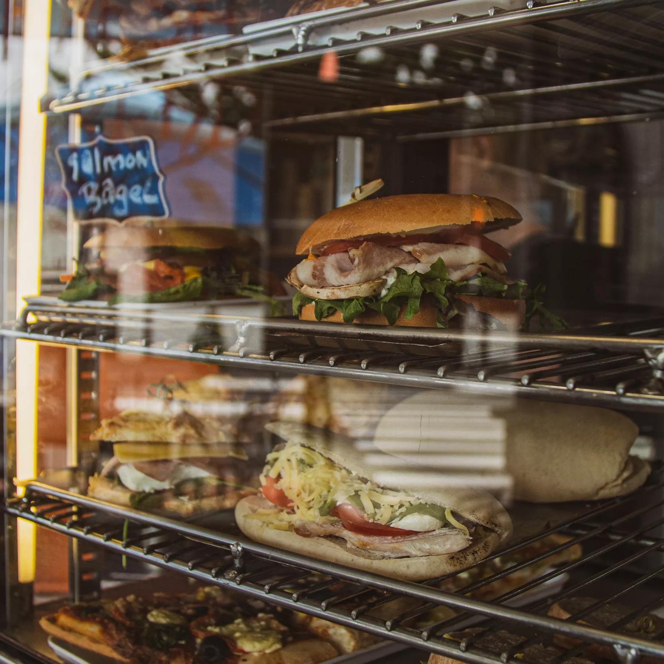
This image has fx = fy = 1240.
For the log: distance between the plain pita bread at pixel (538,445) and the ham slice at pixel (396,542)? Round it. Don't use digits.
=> Twelve centimetres.
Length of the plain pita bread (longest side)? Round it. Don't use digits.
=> Seventeen centimetres.
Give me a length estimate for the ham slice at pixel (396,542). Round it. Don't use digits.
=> Ten centimetres.
